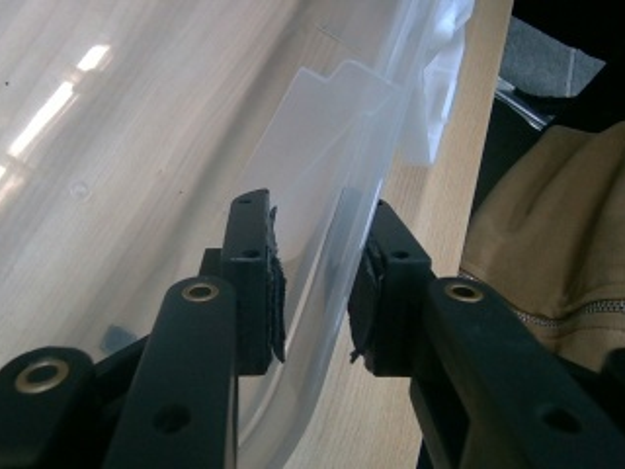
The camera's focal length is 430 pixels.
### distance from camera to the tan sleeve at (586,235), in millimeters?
273 mm

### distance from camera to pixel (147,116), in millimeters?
177 mm

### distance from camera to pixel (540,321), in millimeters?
260 mm

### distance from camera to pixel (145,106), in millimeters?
178 mm

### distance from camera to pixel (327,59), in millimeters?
226 mm

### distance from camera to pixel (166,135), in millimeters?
178 mm

